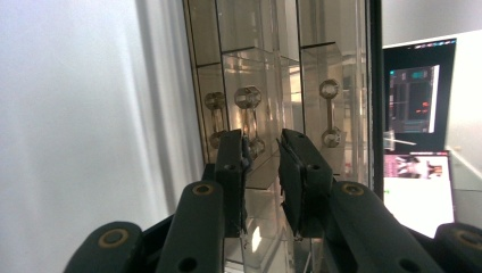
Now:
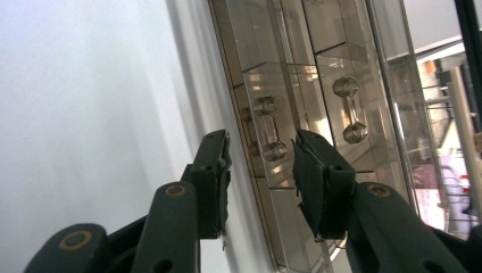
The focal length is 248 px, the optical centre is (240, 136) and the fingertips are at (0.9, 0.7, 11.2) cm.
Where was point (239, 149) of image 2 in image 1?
[195, 137]
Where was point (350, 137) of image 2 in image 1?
[327, 140]
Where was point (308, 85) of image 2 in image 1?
[286, 79]
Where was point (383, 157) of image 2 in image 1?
[354, 163]
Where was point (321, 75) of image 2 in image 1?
[303, 72]
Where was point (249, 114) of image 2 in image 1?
[217, 101]
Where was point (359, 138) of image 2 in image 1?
[335, 142]
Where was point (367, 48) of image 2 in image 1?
[357, 52]
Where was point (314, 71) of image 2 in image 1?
[294, 65]
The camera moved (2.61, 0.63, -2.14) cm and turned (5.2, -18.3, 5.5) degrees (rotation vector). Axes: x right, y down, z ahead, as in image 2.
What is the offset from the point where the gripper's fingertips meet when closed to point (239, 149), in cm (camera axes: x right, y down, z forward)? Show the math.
Same point in image 1: (195, 137)
Lens distortion: small
Without the rotation = (195, 137) rotated by (-5.2, 18.3, -5.5) degrees = (276, 160)
Disparity in x = 276 - 239 = 37 px
Pixels from centre = 276 - 240 = 36 px
Depth = (focal length × move right - pixels from centre × move ahead) / disparity = (248 × 2.61 - 36 × (-2.14)) / 37 = (647.28 - (-77.04)) / 37 = 724.32 / 37 = 19.6 cm
Right of the camera = (x - centre x) × depth / focal length = (239 - 240) × 19.6 / 248 = -0.1 cm
Down from the camera = (y - centre y) × depth / focal length = (149 - 136) × 19.6 / 248 = 1.0 cm
Offset = (right, down, depth) - fingertips = (-0.1, 1.0, 19.6) - (0.9, 0.7, 11.2) = (-1.0, 0.3, 8.4) cm
Would the fingertips close on that exact spot? no
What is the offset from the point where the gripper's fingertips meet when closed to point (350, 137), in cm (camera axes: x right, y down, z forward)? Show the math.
Same point in image 1: (327, 140)
Lens distortion: small
Without the rotation = (327, 140) rotated by (-5.2, 18.3, -5.5) degrees = (433, 151)
Disparity in x = 433 - 350 = 83 px
Pixels from centre = 433 - 240 = 193 px
Depth = (focal length × move right - pixels from centre × move ahead) / disparity = (248 × 2.61 - 193 × (-2.14)) / 83 = (647.28 - (-413.02)) / 83 = 1060.3 / 83 = 12.8 cm
Right of the camera = (x - centre x) × depth / focal length = (350 - 240) × 12.8 / 248 = 5.7 cm
Down from the camera = (y - centre y) × depth / focal length = (137 - 136) × 12.8 / 248 = 0.1 cm
Offset = (right, down, depth) - fingertips = (5.7, 0.1, 12.8) - (0.9, 0.7, 11.2) = (4.8, -0.6, 1.6) cm
Would the fingertips close on that exact spot? no
